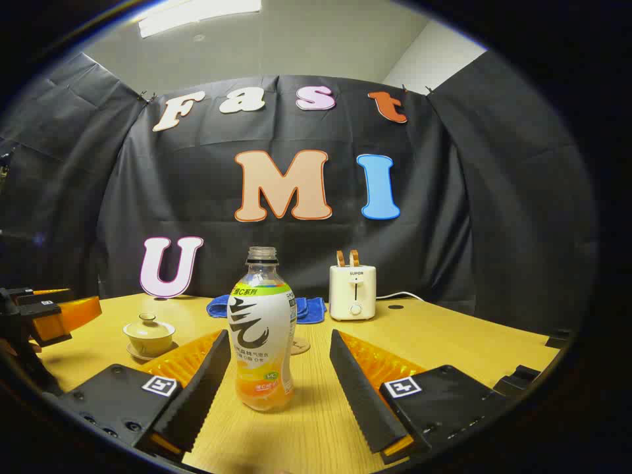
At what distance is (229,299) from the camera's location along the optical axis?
15.4cm

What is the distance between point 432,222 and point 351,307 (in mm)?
536

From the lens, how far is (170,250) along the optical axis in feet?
2.253

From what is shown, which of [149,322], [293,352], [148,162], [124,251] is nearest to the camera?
[149,322]

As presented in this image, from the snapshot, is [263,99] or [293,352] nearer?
[293,352]

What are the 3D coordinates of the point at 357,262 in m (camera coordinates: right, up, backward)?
(0.125, -0.084, -0.604)

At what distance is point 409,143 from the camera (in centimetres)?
83.5

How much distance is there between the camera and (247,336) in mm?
138

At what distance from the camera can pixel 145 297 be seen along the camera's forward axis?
56.8 cm

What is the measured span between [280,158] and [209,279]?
62.7 centimetres

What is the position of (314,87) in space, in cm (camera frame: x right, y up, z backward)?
(3.6, 99.1, -92.3)

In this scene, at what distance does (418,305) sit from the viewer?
61.8cm

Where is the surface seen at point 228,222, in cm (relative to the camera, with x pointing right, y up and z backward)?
(-32.9, 6.3, -73.9)

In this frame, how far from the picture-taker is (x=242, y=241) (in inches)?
28.95

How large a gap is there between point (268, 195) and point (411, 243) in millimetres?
587

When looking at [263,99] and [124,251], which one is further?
[263,99]

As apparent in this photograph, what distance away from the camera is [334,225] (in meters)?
0.768

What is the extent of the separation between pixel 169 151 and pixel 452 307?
1.447 meters

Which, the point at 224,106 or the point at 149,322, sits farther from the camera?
the point at 224,106

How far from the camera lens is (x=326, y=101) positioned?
2.953ft

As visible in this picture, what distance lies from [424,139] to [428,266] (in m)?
0.671

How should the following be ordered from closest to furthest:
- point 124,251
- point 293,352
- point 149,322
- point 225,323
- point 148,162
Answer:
point 149,322 < point 293,352 < point 225,323 < point 124,251 < point 148,162

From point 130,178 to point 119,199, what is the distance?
0.137 meters
